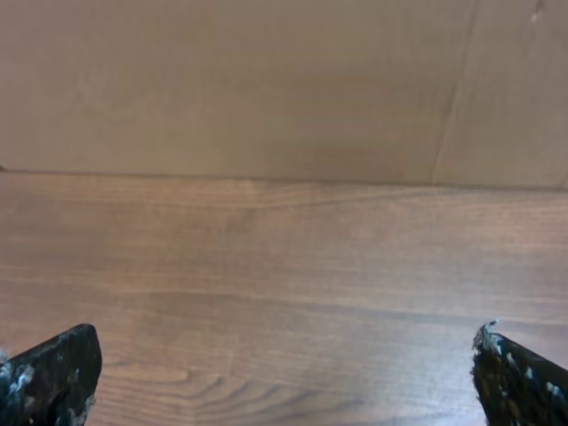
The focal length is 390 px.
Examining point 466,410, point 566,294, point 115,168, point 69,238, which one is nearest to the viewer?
point 466,410

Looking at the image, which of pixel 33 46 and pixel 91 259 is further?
pixel 91 259

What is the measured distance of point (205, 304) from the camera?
456mm

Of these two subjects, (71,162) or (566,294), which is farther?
(71,162)

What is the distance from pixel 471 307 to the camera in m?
0.396

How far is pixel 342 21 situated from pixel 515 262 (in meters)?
0.309

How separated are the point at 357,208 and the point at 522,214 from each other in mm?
190

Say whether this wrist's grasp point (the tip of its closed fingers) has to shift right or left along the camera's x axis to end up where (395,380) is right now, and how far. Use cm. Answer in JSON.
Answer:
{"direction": "right", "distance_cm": 10.9}

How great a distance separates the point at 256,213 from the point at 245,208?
1.8 cm

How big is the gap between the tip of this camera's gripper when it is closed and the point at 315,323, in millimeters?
337

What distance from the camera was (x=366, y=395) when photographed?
0.373 meters

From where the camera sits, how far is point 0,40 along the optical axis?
0.409 meters

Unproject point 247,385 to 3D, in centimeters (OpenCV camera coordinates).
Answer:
(-3.7, 17.9, 40.0)

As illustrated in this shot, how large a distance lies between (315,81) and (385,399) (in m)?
0.318

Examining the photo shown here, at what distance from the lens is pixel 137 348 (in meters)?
0.445

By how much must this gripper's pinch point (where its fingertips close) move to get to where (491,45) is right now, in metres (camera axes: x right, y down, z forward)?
(0.171, -0.173, 0.217)

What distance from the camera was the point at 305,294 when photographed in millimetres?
439

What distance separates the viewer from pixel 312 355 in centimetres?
40.3

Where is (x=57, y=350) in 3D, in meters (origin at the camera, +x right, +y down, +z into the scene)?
(-0.047, 0.028, 0.080)

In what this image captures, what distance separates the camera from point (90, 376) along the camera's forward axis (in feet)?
0.303

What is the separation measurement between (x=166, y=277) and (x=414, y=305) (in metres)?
0.299

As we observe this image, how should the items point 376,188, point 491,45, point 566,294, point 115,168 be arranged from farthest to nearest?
point 115,168 → point 376,188 → point 566,294 → point 491,45

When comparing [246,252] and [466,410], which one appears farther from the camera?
[246,252]

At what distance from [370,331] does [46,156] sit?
0.536m

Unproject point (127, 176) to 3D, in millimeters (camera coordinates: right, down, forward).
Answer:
(-238, -55, 589)

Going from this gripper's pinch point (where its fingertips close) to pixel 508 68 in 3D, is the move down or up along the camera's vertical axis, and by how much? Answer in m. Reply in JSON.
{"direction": "up", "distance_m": 0.160}

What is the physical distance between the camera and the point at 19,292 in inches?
20.33
